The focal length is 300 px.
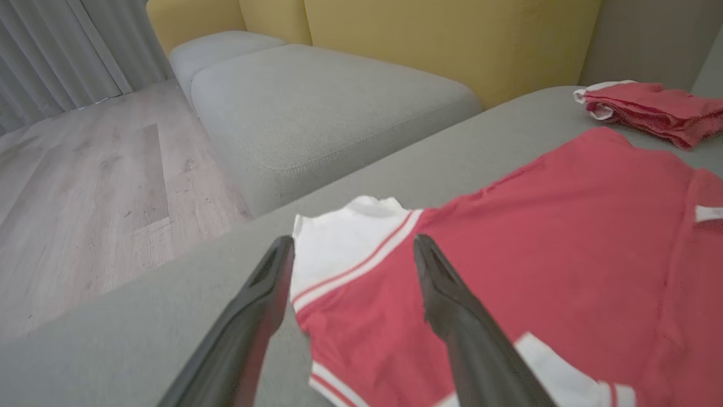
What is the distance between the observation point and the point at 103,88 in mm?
2632

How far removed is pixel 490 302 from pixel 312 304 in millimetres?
138

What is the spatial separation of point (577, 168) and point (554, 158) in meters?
0.027

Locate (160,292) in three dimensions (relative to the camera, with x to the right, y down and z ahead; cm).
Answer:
(-20.4, 9.1, 29.1)

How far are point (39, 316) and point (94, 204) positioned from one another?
57.9cm

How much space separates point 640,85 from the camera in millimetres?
419

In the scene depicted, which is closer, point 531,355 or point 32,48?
point 531,355

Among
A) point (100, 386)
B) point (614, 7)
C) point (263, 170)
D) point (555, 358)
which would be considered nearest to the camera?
point (555, 358)

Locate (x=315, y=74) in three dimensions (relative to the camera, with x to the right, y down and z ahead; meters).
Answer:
(-0.133, -0.372, 0.878)

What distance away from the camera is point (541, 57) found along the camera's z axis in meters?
0.686

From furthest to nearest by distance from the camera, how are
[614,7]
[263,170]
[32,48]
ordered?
1. [32,48]
2. [614,7]
3. [263,170]

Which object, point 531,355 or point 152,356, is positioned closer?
point 531,355

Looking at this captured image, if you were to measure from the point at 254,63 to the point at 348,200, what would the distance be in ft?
3.145

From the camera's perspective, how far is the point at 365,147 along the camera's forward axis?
587 millimetres

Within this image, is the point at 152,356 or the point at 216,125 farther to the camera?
the point at 216,125

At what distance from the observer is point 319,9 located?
1.300 meters

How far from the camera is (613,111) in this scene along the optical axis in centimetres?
40.4

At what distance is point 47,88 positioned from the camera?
2.427m

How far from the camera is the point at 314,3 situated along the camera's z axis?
1308 mm

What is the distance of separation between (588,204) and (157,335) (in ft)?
1.380

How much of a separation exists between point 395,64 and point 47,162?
2.101 m

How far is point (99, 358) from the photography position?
0.782ft

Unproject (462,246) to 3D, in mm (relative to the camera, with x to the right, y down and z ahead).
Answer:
(90, 39, 270)
